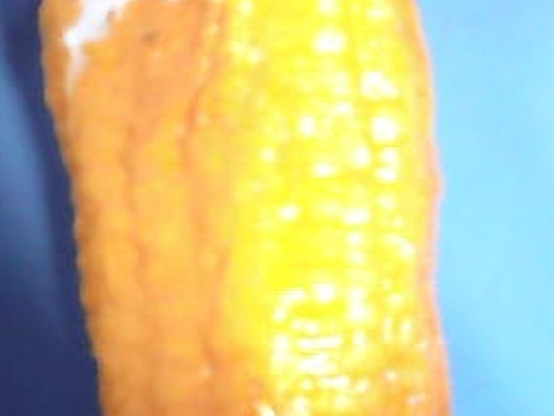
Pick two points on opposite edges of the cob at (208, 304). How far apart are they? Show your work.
Actual span ≈ 4.2 cm
Opposite edges: (86, 313), (433, 288)
Apparent span = √((433 − 86)² + (313 − 288)²) = 348 px
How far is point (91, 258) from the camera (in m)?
0.10
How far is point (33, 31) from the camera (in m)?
0.14
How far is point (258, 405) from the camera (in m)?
0.09
